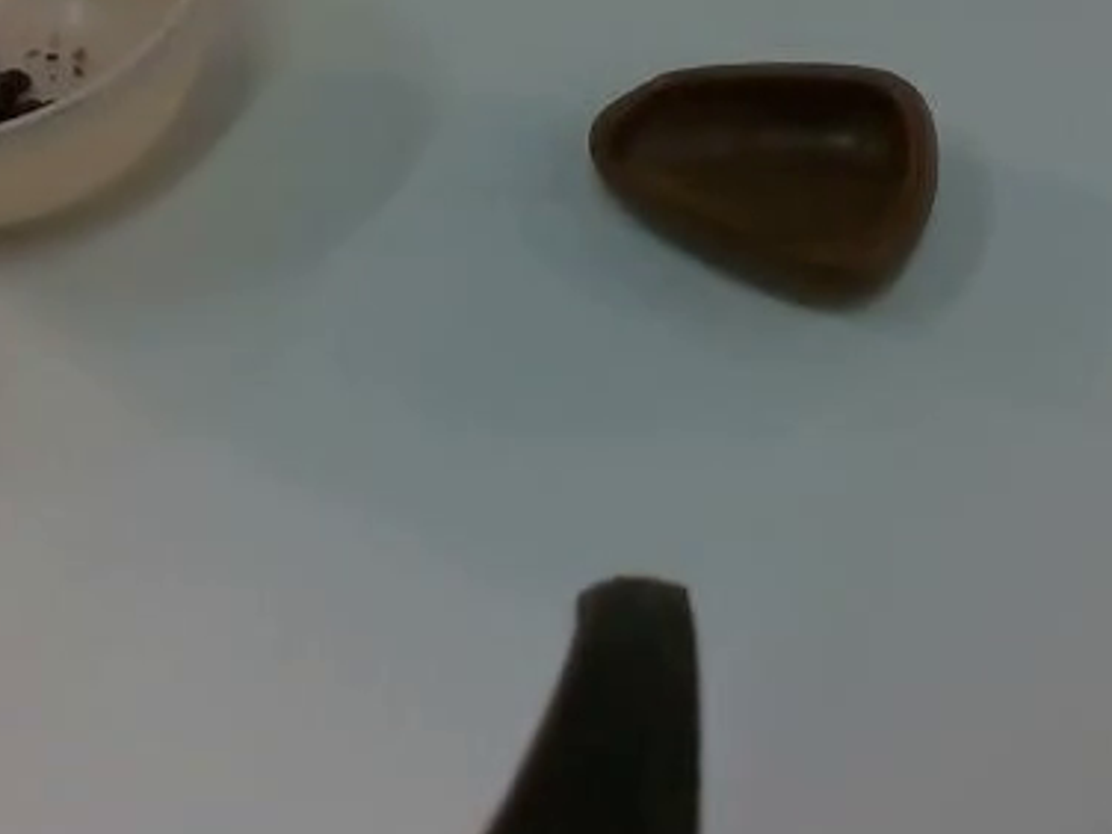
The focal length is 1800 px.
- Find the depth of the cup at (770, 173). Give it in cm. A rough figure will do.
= 50
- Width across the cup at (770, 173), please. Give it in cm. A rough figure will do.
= 9
